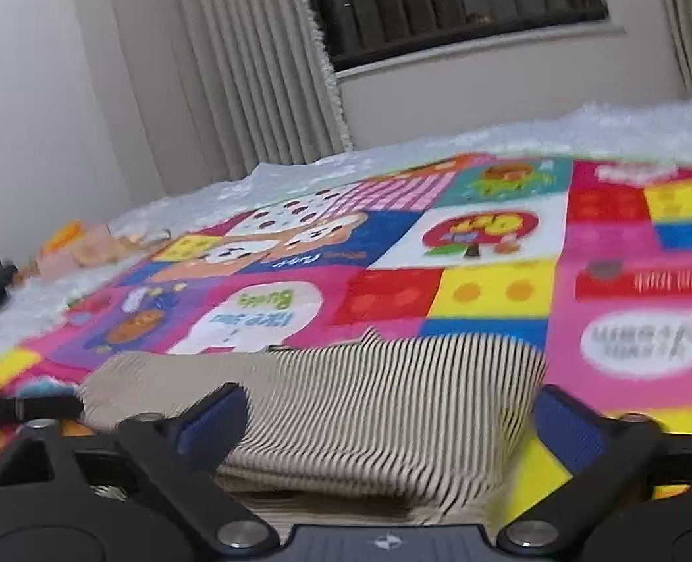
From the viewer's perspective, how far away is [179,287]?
1.995 feet

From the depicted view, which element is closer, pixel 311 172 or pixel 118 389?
pixel 118 389

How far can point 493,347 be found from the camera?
234 millimetres

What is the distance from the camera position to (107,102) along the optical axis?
1650mm

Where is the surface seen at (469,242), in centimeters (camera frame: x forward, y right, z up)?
(49.2, 12.7, 4.0)

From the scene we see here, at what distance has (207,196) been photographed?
1.326 m

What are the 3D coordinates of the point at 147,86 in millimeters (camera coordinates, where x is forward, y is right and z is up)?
(1878, -867, 827)

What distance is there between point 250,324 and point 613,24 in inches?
75.78

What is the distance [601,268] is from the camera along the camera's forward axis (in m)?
0.341

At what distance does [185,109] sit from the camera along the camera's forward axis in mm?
2099

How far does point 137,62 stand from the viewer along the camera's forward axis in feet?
5.937

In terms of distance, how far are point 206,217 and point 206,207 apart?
133 mm

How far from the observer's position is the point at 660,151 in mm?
606

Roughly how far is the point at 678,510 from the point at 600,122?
3.477 feet

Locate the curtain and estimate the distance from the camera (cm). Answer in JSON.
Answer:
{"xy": [238, 27], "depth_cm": 196.5}

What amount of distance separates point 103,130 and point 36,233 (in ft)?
1.637

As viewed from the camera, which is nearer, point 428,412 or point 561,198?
point 428,412

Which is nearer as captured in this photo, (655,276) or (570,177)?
(655,276)
